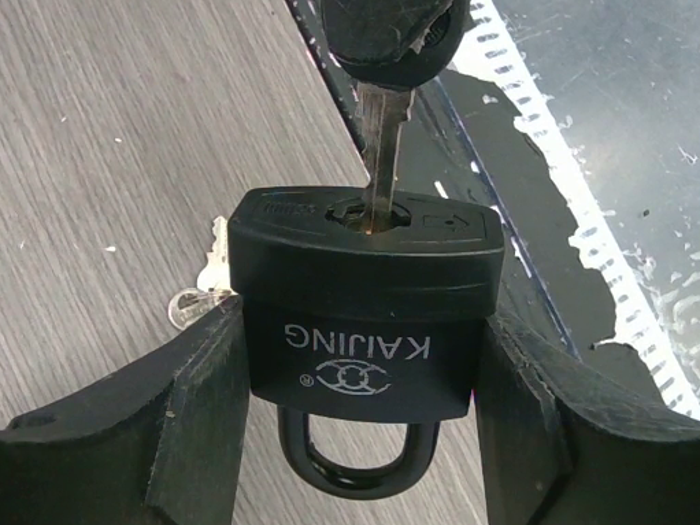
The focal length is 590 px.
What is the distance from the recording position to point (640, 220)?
0.361 metres

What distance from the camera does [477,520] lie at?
11.24 inches

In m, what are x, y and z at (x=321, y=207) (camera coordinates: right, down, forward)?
(-0.006, -0.012, 0.126)

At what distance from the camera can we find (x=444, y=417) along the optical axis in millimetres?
133

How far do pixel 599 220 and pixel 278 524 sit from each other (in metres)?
0.244

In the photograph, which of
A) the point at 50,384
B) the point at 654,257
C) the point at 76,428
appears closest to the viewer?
the point at 76,428

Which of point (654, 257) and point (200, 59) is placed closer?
point (200, 59)

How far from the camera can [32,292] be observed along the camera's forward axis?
0.788 ft

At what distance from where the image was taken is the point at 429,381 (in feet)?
0.421

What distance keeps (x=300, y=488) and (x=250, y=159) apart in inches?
5.95

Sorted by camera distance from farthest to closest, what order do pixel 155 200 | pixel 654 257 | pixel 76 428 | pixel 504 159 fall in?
pixel 654 257
pixel 504 159
pixel 155 200
pixel 76 428

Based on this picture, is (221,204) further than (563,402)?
Yes

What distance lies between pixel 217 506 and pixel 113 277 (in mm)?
162

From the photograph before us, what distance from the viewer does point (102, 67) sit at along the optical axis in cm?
26.8

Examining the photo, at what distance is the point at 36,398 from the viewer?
23.3 centimetres

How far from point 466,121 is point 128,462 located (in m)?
0.293

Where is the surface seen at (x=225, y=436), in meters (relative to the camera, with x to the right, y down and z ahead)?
(-0.024, 0.034, 0.118)

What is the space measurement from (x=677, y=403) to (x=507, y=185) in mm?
162

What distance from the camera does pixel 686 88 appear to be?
0.405 meters

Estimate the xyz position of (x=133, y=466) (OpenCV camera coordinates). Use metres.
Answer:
(-0.026, 0.025, 0.074)

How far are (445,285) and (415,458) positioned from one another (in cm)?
5.7

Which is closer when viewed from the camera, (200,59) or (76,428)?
(76,428)

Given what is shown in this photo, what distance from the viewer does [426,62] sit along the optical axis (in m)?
0.106
